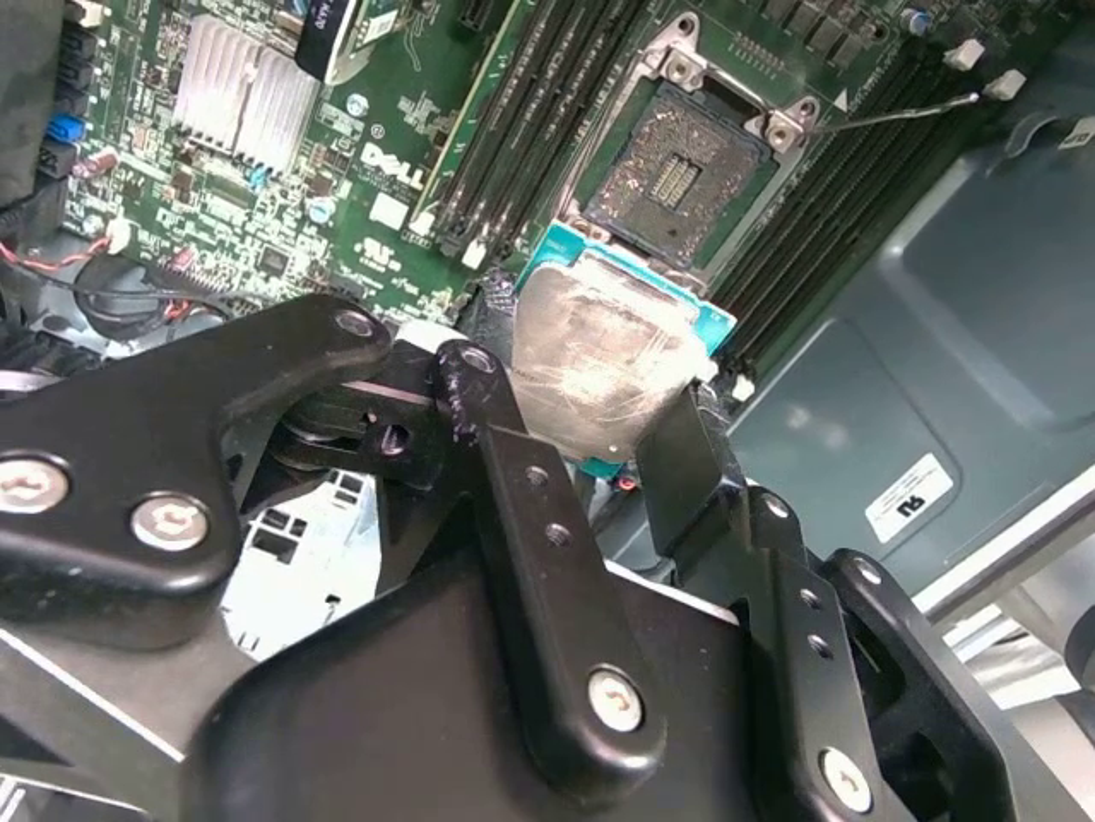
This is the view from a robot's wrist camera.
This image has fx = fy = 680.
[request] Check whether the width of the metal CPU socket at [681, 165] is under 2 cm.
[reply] no
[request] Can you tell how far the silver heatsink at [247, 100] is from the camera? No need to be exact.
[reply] 25 cm
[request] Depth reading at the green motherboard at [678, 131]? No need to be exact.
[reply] 26 cm
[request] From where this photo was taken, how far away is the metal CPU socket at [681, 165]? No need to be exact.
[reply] 26 cm
